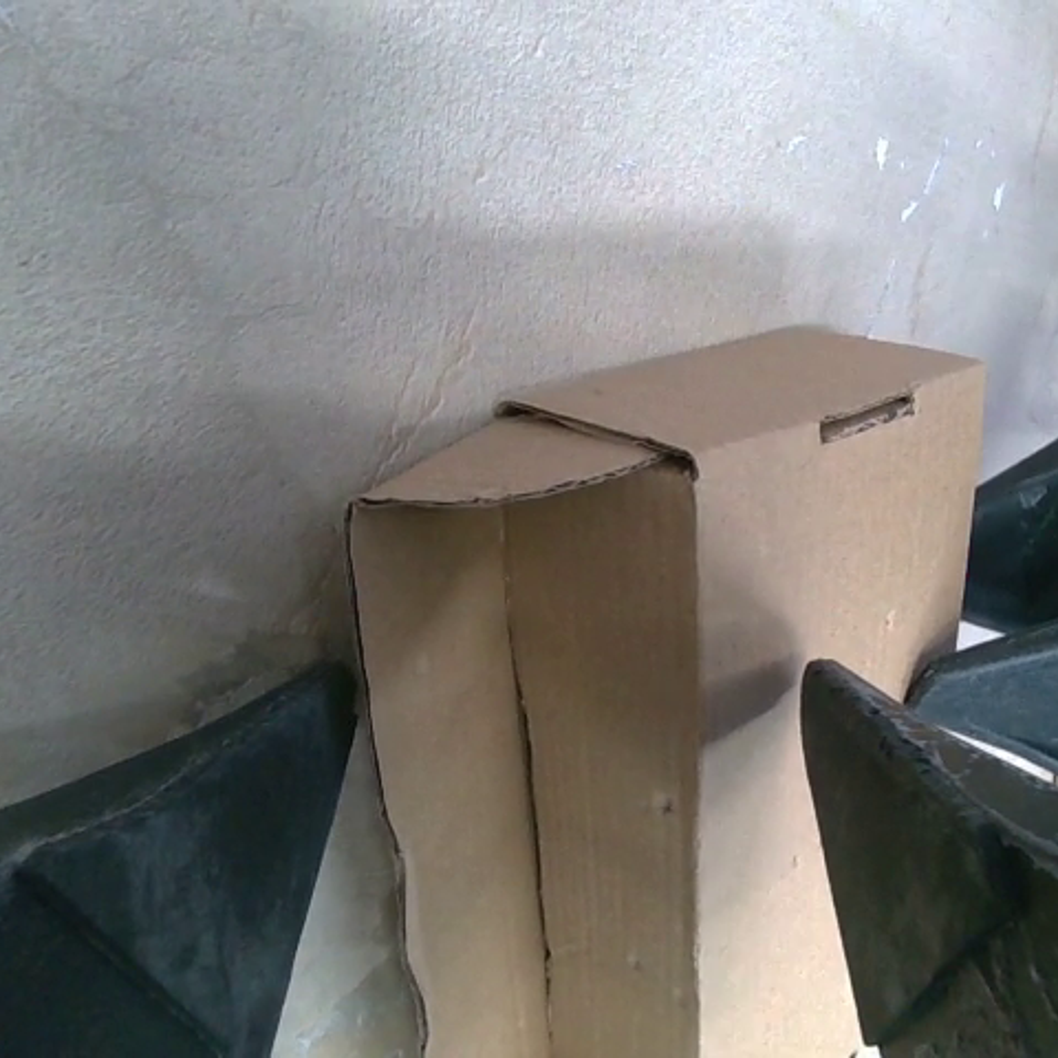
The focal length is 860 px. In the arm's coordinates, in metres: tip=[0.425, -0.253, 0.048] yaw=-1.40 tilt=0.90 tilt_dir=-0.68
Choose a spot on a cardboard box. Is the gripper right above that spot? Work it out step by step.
Cardboard box: pixel (600, 589)
Spot straight below the gripper: (576, 680)
Gap right in the image ≈ 0.003 m
Gap up in the image ≈ 0.017 m
Image right, in the arm's axes = (cos(yaw), sin(yaw)) = (cos(-1.40), sin(-1.40)) = (0.170, -0.985)
Image up, in the arm's axes = (-sin(yaw), cos(yaw)) = (0.985, 0.170)
Move = gap right · image right + gap up · image up = 0.003 · (0.170, -0.985) + 0.017 · (0.985, 0.170) = (0.017, 0.000) m
New position = tip + move = (0.425, -0.253) + (0.017, 0.000) = (0.442, -0.253) m
Distance to move = √(0.017² + 0.000²) = 0.017 m
Lined up (within 0.02 m)? 0.017 < 0.02, so yes
